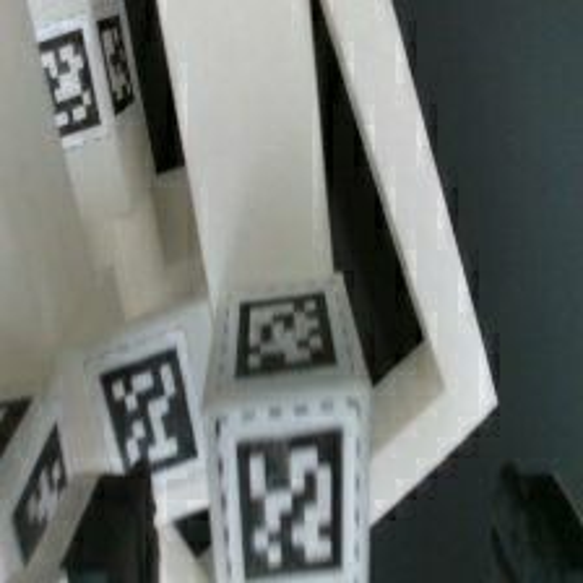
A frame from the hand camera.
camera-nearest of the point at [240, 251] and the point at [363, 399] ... the point at [363, 399]
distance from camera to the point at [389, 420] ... 19.6 cm
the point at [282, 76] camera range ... 8.5 cm
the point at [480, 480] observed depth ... 23.8 cm
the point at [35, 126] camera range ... 9.7 cm
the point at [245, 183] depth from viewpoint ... 8.9 cm
